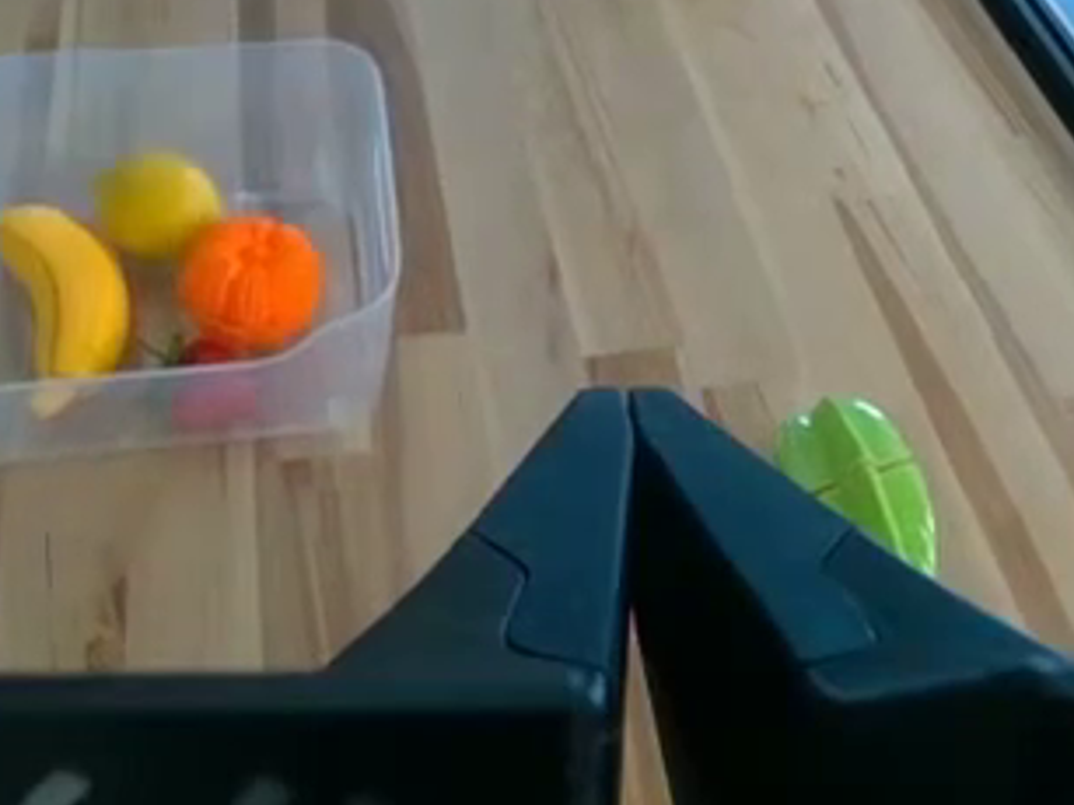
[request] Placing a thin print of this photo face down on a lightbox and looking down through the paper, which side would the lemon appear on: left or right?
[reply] right
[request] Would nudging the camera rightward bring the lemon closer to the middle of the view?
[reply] no
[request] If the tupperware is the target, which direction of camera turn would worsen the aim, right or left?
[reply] right
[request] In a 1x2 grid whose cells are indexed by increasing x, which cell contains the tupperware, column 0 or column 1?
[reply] column 0
